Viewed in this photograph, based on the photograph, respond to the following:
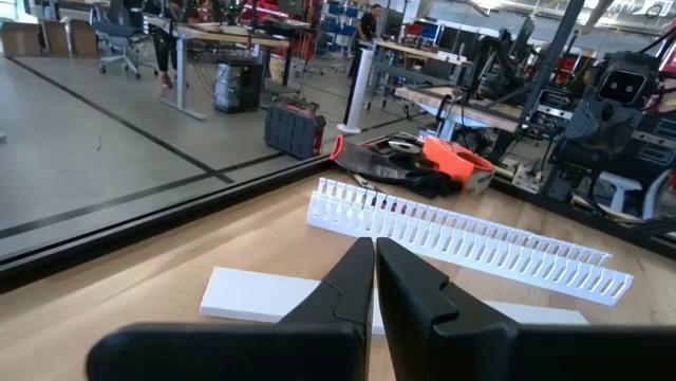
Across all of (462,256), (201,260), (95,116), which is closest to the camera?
(201,260)

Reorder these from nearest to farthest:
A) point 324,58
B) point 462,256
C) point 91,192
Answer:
point 462,256 → point 91,192 → point 324,58

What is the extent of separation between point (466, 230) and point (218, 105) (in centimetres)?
400.6

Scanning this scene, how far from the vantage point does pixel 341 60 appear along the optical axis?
487.2 centimetres

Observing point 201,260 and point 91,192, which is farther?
point 91,192

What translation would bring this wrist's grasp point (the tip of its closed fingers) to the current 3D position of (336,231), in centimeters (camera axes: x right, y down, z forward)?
(-1.6, 2.9, 33.6)

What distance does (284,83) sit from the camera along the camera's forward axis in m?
4.641

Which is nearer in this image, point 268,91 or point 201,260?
point 201,260

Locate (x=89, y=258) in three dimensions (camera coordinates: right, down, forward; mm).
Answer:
(-235, 61, 316)

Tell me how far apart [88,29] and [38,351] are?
5521 mm

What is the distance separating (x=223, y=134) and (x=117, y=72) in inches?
92.37

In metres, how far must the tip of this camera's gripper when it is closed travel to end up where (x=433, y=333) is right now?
0.053

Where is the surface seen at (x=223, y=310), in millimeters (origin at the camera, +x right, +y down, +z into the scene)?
(-100, 99, 290)

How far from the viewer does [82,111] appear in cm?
313.4

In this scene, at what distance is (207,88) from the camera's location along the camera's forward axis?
4.399 meters

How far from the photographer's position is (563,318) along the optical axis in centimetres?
37.0

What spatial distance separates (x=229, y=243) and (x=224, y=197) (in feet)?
0.271

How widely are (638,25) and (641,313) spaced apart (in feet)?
12.090

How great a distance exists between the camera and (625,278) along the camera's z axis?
0.402 m

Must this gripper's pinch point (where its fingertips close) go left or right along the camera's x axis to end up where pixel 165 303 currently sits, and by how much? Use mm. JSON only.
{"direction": "left", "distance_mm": 161}

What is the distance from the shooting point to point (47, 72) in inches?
152.84

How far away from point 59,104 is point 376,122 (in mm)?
3210

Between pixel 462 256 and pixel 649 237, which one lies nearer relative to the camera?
pixel 462 256

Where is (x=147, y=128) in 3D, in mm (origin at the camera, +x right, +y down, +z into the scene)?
(-1765, -595, 3102)

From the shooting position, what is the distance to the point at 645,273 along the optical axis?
1.680 ft

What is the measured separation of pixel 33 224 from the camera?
5.672ft

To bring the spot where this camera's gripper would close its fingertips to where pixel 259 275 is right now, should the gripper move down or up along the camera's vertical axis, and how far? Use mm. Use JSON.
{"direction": "down", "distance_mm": 61}
